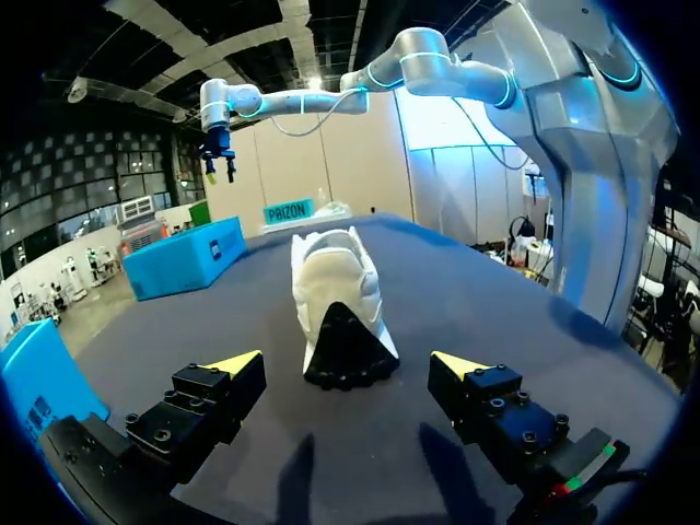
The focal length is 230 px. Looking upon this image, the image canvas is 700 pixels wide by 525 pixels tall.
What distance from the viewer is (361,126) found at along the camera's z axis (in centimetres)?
198.8

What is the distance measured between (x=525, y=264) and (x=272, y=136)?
3030mm

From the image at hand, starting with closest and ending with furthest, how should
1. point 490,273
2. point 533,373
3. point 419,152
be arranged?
point 533,373
point 490,273
point 419,152

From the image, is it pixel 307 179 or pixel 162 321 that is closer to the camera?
pixel 162 321

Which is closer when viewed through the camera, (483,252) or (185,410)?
(185,410)

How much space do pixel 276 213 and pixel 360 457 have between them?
1941 millimetres

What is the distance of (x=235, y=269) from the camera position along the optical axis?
61.4cm

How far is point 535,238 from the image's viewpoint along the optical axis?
1909 millimetres

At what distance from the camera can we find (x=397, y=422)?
0.148 metres

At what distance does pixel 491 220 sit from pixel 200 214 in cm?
485.2

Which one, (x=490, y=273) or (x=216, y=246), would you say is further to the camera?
(x=216, y=246)

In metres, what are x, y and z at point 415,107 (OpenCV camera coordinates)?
(0.598, -1.430, 1.642)

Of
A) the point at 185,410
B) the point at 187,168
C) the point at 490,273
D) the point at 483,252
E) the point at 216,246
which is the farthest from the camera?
the point at 187,168

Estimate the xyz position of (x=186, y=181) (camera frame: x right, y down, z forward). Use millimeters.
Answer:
(-4524, -2434, 4989)

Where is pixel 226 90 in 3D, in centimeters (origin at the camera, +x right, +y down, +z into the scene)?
(-39.0, -57.3, 50.3)

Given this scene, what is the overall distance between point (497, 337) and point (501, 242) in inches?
110.62

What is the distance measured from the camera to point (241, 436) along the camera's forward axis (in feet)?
0.466

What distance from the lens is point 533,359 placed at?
16.2 centimetres

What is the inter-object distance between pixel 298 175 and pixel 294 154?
0.774ft

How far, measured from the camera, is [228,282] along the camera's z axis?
0.516 meters

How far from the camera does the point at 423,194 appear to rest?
2.193m

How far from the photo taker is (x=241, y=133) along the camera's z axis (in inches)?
85.05

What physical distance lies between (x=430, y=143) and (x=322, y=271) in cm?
202.2
